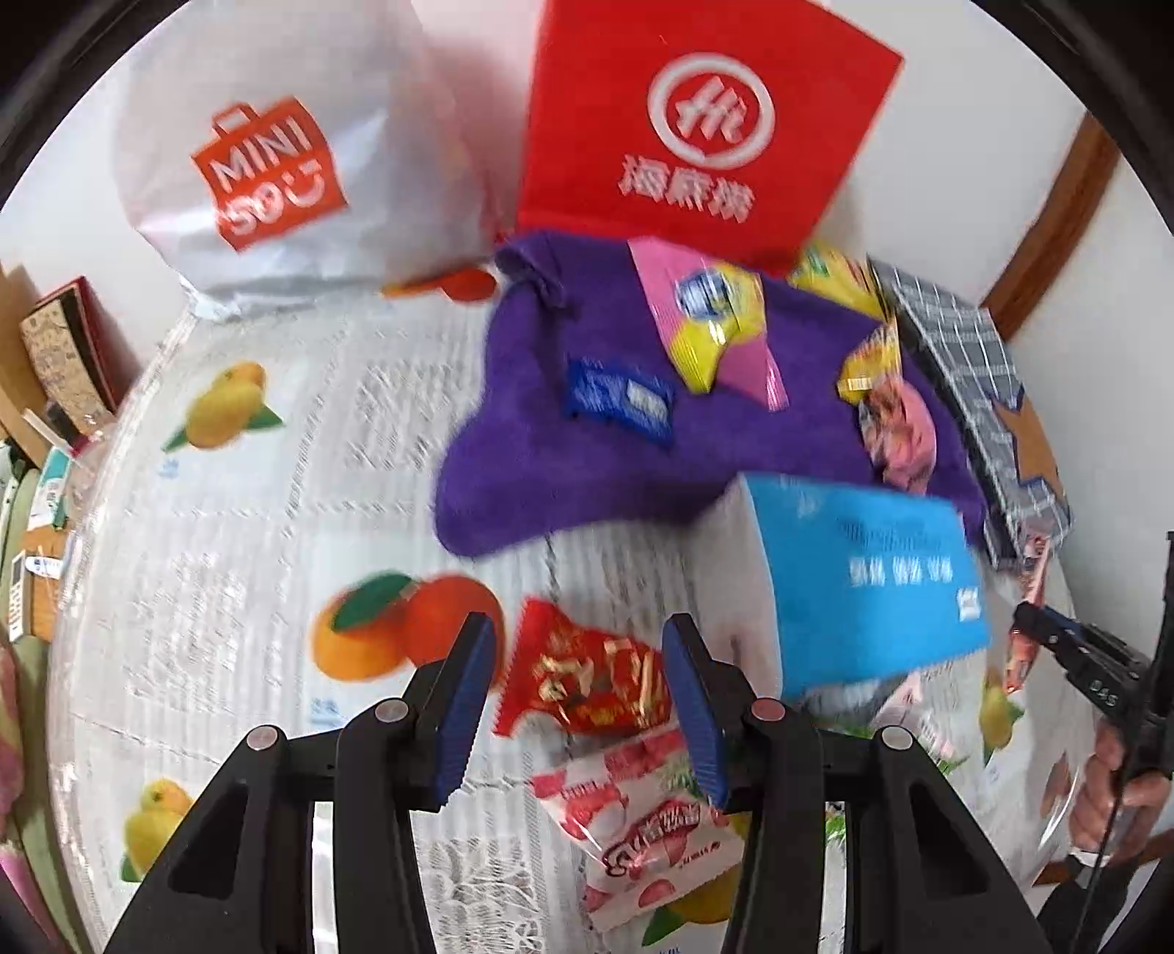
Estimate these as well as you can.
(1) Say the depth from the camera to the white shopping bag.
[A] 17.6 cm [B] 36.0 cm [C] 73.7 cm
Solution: [A]
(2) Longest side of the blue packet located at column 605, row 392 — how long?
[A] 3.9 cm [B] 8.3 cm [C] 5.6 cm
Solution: [C]
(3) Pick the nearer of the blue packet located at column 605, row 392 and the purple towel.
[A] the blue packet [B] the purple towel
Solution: [B]
